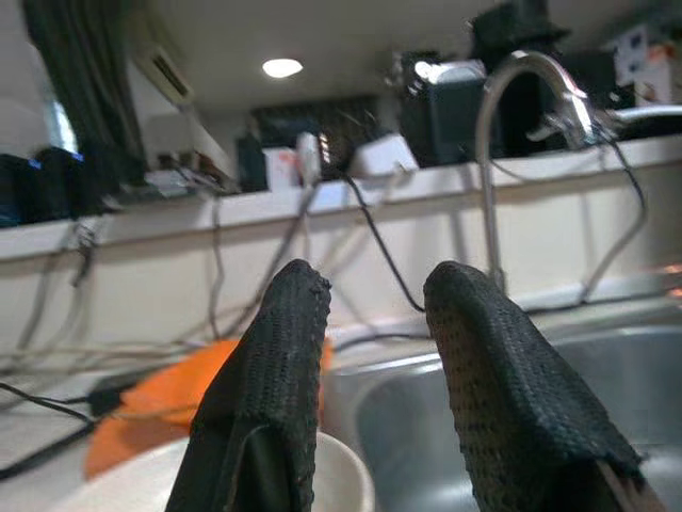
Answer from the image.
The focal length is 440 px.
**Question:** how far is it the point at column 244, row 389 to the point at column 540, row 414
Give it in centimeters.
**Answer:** 4.2

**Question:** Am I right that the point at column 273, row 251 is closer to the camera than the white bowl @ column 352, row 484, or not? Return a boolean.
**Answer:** false

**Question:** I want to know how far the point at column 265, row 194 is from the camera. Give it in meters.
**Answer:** 0.558

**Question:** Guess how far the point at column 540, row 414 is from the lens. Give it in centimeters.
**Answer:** 5.8

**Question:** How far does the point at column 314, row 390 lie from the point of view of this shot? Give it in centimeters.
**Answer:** 7.0

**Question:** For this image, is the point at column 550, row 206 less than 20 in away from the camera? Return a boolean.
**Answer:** false

